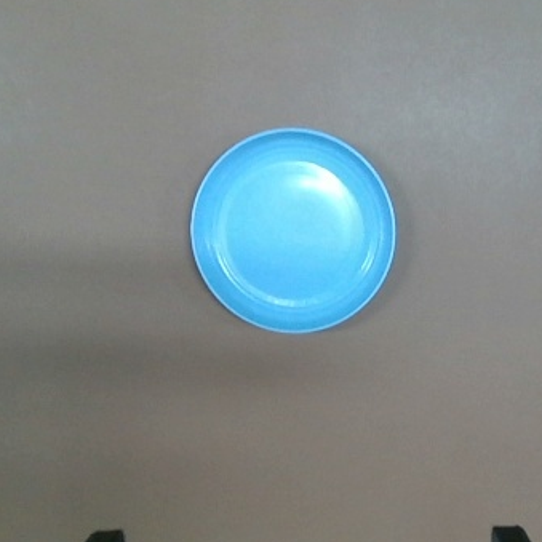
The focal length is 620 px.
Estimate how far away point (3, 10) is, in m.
0.570
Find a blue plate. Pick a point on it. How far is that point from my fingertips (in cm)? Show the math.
Where the fingertips would meet: at (311, 536), depth ≈ 16.4 cm
Blue plate: at (293, 213), depth ≈ 61.1 cm
Ahead = object depth − fingertip depth = 61.1 − 16.4 = 44.7 cm
Right of the fingertips ≈ -4.7 cm
Down from the fingertips ≈ -15.6 cm
Distance = √(ahead² + right² + down²) = √(44.7² + (-4.7)² + (-15.6)²) = 47.6 cm
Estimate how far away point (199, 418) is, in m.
0.659
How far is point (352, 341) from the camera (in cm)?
64.6
